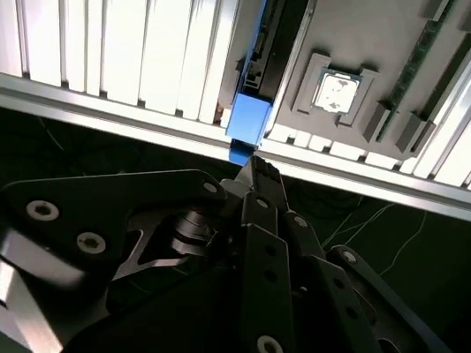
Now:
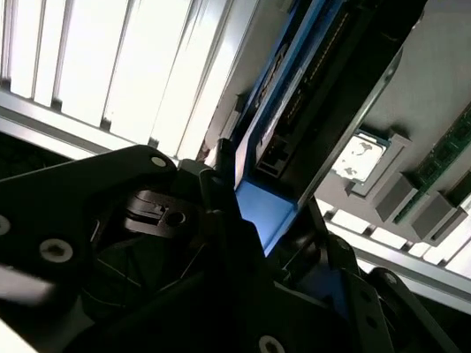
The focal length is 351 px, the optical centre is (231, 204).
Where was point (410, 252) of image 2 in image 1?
[401, 170]
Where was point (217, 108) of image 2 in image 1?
[224, 74]
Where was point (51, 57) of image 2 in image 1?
[96, 57]
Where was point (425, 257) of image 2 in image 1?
[415, 173]
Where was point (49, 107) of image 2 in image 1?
[97, 96]
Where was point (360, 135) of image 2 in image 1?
[336, 75]
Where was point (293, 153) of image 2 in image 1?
[264, 71]
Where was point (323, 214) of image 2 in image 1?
[321, 149]
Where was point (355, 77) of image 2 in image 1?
[289, 16]
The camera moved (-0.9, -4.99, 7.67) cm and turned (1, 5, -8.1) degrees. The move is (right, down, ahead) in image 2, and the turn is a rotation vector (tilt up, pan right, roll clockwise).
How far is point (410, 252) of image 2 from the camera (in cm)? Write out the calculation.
Same point in image 1: (401, 170)
Lens distortion: small
Corrected for the turn = (401, 170) rotated by (-1, -5, 8.1) degrees = (367, 199)
Parallax in y = 199 − 252 = -53 px
Pixels from centre = 199 − 204 = -5 px
Depth = (focal length × move down − pixels from centre × move ahead) ÷ parallax = (351 × (-4.99) − (-5) × 7.67) ÷ (-53) = (-1751.49 − (-38.35)) ÷ (-53) = -1713.14 ÷ (-53) = 32.3 cm
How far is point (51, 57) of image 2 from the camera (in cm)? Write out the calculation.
Same point in image 1: (96, 57)
Lens distortion: small
Corrected for the turn = (96, 57) rotated by (-1, -5, 8.1) degrees = (84, 39)
Parallax in x = 84 − 51 = 33 px
Pixels from centre = 84 − 231 = -147 px
Depth = (focal length × move right − pixels from centre × move ahead) ÷ parallax = (351 × (-0.9) − (-147) × 7.67) ÷ 33 = (-315.9 − (-1127.49)) ÷ 33 = 811.59 ÷ 33 = 24.6 cm
